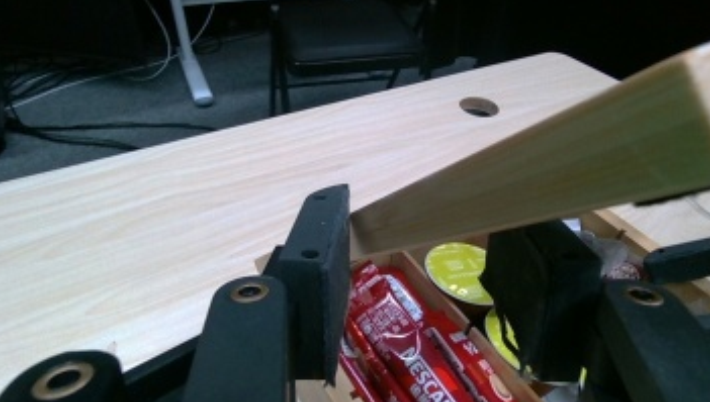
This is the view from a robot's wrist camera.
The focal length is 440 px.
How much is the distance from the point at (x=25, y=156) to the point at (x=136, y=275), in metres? Roughly 1.416 m.
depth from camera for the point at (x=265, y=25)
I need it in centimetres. Roughly 234.8 cm.
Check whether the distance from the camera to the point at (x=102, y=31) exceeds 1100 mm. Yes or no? Yes.
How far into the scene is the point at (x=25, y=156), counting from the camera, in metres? Roughly 1.436 m.
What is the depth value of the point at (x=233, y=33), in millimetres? Roughly 2252 mm.
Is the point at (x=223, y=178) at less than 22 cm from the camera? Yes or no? No.
